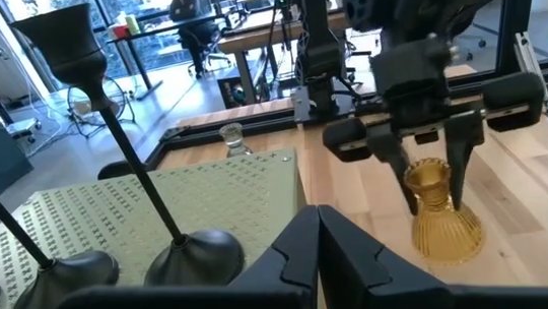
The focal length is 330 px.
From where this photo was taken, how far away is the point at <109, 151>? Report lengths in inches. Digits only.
121.9

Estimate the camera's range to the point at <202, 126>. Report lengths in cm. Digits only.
80.6

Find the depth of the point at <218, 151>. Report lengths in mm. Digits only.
708

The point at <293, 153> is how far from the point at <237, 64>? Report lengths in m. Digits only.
1.723

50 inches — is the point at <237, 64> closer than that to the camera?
no

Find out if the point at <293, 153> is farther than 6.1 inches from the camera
yes

